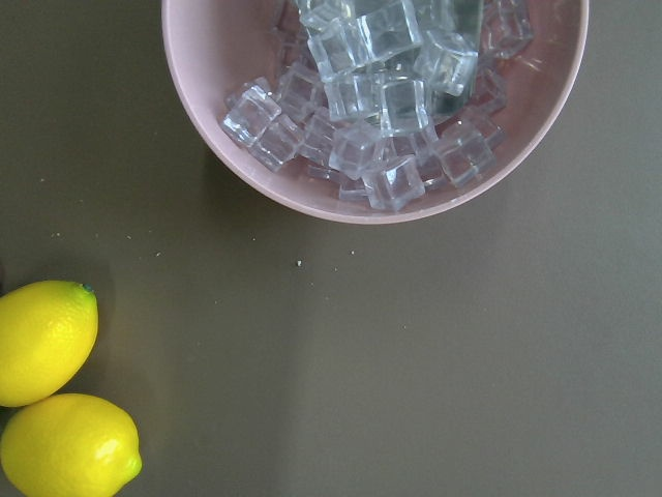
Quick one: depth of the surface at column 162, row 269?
It's roughly 0.334 m from the lens.
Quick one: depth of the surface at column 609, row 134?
It's roughly 0.312 m from the lens.
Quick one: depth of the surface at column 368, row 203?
It's roughly 0.261 m from the lens.
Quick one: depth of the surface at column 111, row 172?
It's roughly 0.334 m from the lens.
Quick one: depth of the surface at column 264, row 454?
It's roughly 0.337 m from the lens.
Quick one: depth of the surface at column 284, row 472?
It's roughly 0.336 m from the lens.
